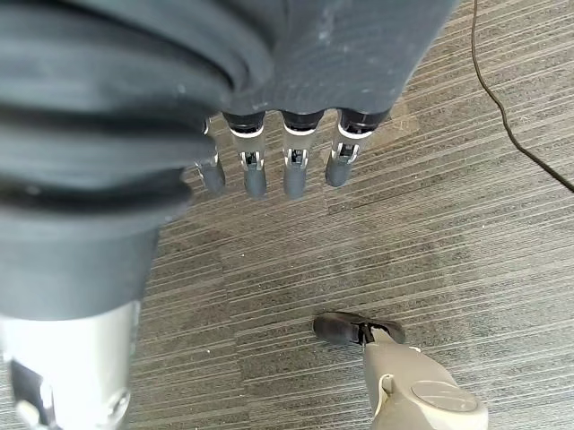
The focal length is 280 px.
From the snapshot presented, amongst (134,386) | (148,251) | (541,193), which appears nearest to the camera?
(148,251)

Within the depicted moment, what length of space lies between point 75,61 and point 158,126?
0.046ft

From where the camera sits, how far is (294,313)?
0.628 meters

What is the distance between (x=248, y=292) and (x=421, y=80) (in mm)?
600

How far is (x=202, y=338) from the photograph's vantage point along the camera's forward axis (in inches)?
26.19

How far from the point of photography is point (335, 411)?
1.930ft

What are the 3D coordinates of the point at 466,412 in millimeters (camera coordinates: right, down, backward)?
(152, 145, -223)

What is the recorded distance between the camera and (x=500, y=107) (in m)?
0.569

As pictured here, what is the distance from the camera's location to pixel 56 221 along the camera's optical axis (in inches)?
1.72

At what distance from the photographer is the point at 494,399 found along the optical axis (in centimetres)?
52.5

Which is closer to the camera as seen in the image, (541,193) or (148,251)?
(148,251)

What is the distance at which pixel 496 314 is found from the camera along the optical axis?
53.8 cm

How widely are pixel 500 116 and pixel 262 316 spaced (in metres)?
0.646

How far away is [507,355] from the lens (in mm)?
527

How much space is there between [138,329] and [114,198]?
0.762 metres

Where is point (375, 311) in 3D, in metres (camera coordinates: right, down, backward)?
(0.212, 0.172, -0.591)

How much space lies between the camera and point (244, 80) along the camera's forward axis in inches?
2.48

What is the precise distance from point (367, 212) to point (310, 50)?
1.907 feet

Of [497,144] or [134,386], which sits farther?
[134,386]

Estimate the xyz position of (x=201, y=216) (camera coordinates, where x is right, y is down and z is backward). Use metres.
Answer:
(-0.179, -0.031, -0.700)

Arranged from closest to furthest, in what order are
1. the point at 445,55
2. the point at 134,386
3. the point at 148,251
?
the point at 148,251 < the point at 445,55 < the point at 134,386

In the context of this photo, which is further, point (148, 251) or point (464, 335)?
point (464, 335)

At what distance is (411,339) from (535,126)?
0.484m
